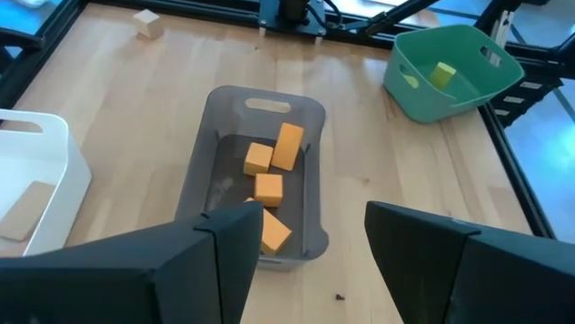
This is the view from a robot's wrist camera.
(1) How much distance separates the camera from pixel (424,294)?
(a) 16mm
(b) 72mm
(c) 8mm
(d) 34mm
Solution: (b)
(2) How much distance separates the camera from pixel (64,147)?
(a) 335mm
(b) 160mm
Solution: (a)
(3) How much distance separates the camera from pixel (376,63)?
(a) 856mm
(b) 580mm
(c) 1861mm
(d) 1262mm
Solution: (b)
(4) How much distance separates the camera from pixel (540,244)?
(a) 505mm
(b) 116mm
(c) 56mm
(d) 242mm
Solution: (c)
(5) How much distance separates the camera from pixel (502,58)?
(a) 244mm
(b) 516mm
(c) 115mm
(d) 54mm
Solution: (b)
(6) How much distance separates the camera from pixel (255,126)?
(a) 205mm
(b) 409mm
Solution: (b)
